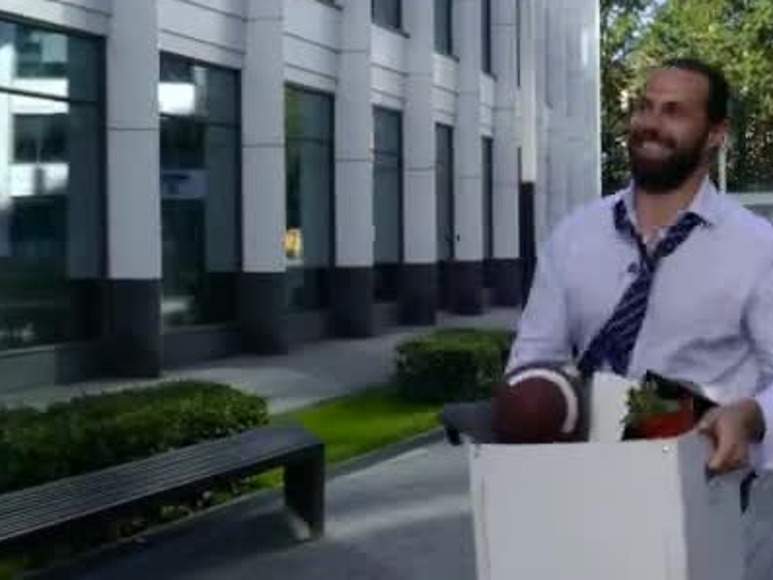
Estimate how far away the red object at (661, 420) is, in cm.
219.3
